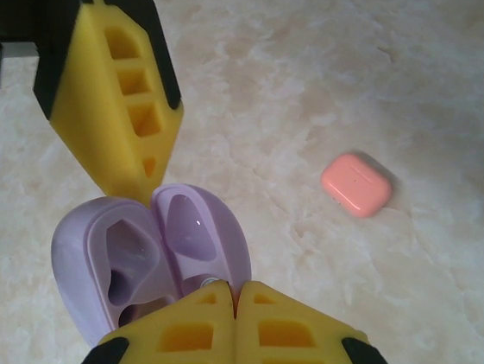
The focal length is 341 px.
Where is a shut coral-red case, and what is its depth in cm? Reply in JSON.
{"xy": [356, 184], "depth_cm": 30.5}
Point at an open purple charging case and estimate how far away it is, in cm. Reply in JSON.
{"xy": [144, 260], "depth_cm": 8.9}
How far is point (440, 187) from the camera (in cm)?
30.2
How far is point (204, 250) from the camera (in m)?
0.088
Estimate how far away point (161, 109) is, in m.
0.106
